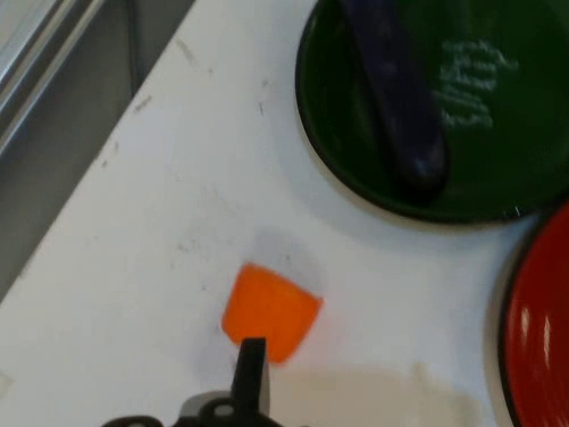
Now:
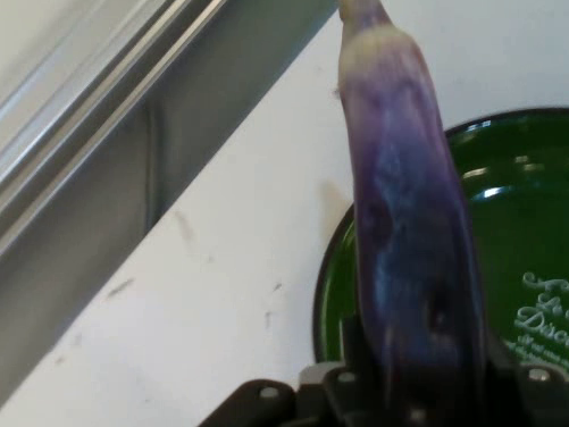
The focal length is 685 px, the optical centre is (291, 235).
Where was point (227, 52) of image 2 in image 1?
out of view
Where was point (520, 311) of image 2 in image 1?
[443, 69]
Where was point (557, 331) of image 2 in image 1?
[469, 77]
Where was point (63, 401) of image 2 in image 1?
[114, 189]
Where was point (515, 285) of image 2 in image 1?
[437, 51]
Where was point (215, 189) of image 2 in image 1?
[204, 19]
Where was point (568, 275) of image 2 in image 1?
[473, 38]
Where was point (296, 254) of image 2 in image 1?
[276, 58]
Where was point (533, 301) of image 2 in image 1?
[451, 60]
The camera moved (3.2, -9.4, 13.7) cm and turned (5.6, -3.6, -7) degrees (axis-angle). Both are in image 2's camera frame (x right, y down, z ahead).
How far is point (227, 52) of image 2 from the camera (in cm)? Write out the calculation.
In image 1: out of view, so can't triangulate
Depth by eye ≈ 65.8 cm
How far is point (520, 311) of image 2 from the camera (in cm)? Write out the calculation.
In image 1: (443, 69)
Lens distortion: small
Without the rotation = (443, 69) rotated by (-5.6, 3.6, 7) degrees = (501, 158)
Shift in y = 158 − 311 = -153 px
Pixels from centre = 158 − 235 = -77 px
Depth = (focal length × move down − pixels from centre × move ahead) ÷ shift = (685 × (-9.4) − (-77) × 13.7) ÷ (-153) = (-6439 − (-1054.9)) ÷ (-153) = -5384.1 ÷ (-153) = 35.2 cm
